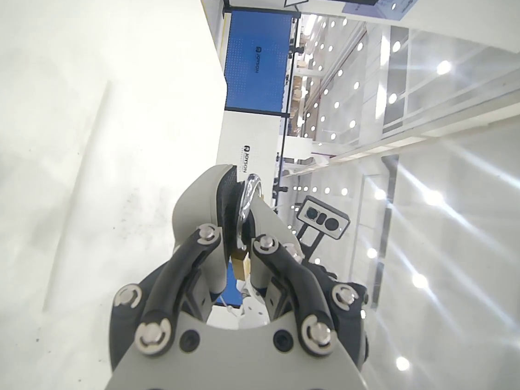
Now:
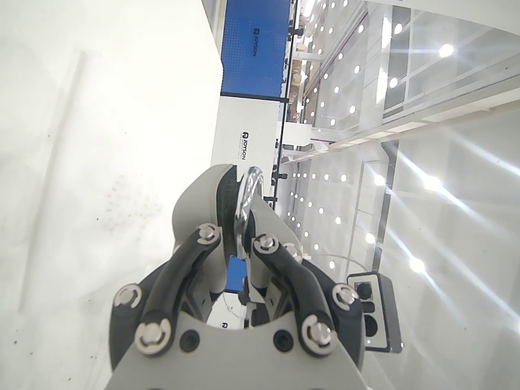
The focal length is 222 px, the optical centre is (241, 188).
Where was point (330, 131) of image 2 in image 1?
[331, 145]
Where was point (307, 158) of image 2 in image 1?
[308, 172]
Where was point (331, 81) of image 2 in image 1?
[331, 96]
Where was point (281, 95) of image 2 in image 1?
[283, 110]
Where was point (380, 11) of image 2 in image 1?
[379, 29]
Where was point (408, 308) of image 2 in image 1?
[412, 325]
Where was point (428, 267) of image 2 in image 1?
[431, 283]
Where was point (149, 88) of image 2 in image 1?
[162, 110]
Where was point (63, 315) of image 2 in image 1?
[79, 318]
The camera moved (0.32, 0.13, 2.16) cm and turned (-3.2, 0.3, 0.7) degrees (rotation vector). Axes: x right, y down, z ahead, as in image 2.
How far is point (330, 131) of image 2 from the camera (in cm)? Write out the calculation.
In image 1: (331, 145)
Lens distortion: small
With the camera's turn undone = (331, 145) rotated by (3.2, -0.3, -0.7) degrees = (330, 131)
Shift in x = 330 - 330 = 0 px, too small to triangulate
Depth ≈ 662.7 cm
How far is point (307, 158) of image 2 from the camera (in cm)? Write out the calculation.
In image 1: (308, 172)
Lens distortion: small
With the camera's turn undone = (308, 172) rotated by (3.2, -0.3, -0.7) degrees = (307, 159)
Shift in y = 159 - 158 = 1 px, too small to triangulate
Depth ≈ 782.3 cm
